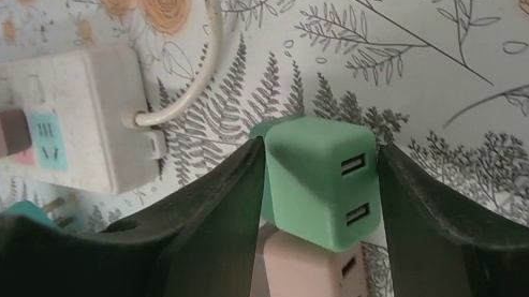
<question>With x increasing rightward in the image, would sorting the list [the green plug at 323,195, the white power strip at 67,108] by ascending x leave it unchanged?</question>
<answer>No.</answer>
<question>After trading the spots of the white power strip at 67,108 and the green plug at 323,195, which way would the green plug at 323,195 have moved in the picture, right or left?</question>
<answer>Left.</answer>
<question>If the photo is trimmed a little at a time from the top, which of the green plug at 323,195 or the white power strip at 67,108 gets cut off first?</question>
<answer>The white power strip.</answer>
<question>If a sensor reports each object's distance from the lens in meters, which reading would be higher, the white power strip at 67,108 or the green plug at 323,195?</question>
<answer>The white power strip.</answer>
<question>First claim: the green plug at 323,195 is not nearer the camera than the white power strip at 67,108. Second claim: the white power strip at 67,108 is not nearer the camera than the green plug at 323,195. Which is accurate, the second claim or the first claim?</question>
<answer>The second claim.</answer>
